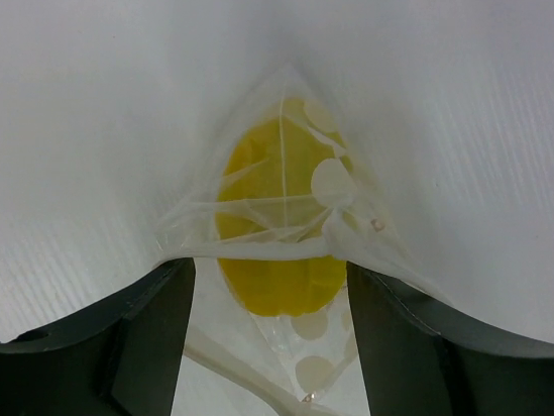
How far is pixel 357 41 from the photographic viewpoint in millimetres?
202

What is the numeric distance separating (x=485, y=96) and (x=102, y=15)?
20.0 centimetres

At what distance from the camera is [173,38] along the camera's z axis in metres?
0.19

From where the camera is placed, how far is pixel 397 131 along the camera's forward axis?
209mm

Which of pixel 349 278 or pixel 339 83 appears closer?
pixel 349 278

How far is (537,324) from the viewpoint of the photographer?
9.03 inches

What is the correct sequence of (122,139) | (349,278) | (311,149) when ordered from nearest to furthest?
(349,278) < (311,149) < (122,139)

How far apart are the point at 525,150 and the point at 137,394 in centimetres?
22.4

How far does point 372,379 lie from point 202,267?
0.11 m

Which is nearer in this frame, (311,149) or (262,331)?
(311,149)

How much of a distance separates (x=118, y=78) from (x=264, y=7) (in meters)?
0.08

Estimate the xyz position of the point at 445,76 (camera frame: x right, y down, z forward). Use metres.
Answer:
(0.088, -0.069, 0.209)

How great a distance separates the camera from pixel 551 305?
0.23 meters

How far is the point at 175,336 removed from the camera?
0.12 meters

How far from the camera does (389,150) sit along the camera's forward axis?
0.21 metres

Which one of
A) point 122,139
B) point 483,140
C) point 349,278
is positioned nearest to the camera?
point 349,278

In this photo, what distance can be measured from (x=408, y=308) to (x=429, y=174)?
0.452 ft

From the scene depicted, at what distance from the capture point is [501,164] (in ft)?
0.71

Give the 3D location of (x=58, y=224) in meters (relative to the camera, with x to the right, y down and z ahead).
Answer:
(-0.110, 0.008, 0.193)

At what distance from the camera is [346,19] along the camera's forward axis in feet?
0.66

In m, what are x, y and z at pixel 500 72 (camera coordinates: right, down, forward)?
(0.119, -0.072, 0.212)

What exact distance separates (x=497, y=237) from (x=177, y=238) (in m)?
0.17

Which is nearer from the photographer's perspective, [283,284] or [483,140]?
[283,284]
